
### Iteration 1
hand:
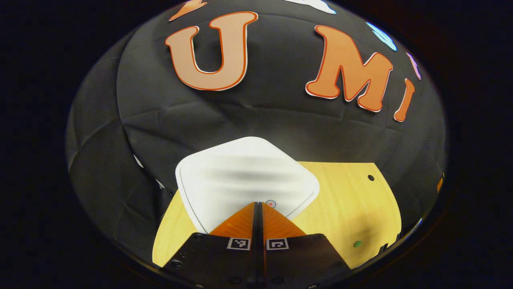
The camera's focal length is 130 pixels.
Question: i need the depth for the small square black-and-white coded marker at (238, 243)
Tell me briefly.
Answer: Around 0.060 m.

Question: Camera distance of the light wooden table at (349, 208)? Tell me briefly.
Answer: Depth: 0.381 m.


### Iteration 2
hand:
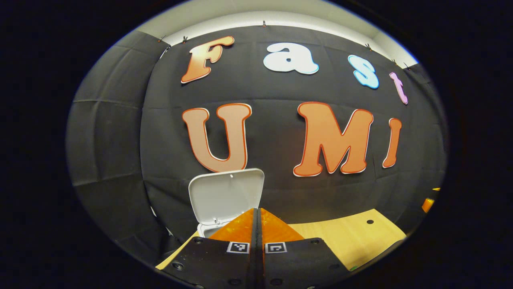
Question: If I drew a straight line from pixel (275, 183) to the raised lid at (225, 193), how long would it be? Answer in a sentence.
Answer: It's about 0.263 m.

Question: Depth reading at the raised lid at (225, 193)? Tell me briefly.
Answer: 0.299 m or so.

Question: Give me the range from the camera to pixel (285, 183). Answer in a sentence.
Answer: It's roughly 0.502 m from the lens.

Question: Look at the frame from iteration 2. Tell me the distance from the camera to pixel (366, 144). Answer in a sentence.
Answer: It's roughly 0.421 m from the lens.

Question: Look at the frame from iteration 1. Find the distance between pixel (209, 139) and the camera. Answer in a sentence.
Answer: Pixel (209, 139) sits about 0.567 m away.

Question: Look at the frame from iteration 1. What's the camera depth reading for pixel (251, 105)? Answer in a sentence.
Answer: It's 0.406 m away.

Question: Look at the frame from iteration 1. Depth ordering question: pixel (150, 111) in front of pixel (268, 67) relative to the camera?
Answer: nope

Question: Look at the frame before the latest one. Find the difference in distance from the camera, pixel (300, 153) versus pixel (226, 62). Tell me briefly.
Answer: Something like 0.280 m.

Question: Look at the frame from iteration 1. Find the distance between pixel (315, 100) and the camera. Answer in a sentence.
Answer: It's about 0.364 m away.

